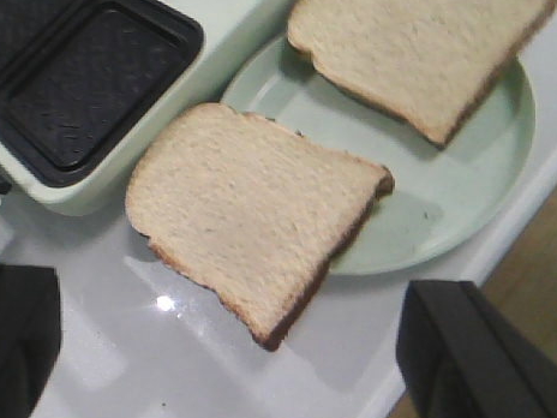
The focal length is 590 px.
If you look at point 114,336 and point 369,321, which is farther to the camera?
point 114,336

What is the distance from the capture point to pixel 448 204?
0.32 m

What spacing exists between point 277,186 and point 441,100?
3.97 inches

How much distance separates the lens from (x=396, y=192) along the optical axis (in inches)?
13.32

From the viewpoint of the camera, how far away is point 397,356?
11.6 cm

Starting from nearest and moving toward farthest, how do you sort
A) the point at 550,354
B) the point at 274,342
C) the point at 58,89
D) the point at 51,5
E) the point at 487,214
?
the point at 274,342
the point at 487,214
the point at 58,89
the point at 51,5
the point at 550,354

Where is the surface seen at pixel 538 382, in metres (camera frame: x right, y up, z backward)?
(0.035, -0.023, -0.084)

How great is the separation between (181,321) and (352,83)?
0.17 meters

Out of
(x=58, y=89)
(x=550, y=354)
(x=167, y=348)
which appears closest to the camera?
(x=167, y=348)

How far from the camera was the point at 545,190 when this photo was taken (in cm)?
32.0

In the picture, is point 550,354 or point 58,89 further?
point 550,354

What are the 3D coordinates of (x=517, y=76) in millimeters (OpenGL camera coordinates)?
(130, 73, -331)

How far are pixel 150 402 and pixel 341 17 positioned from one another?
0.26m

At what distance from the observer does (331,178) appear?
0.32 m

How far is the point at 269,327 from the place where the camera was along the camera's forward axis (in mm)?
285

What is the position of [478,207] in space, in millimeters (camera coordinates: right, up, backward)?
(104, 1, -318)

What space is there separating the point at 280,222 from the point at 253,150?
51 mm

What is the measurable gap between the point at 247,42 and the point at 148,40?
0.07 meters

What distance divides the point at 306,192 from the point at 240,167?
0.143ft

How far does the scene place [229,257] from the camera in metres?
0.32

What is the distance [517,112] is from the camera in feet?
1.08

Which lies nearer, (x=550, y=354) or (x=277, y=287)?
(x=277, y=287)

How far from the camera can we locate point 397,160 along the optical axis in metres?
0.35
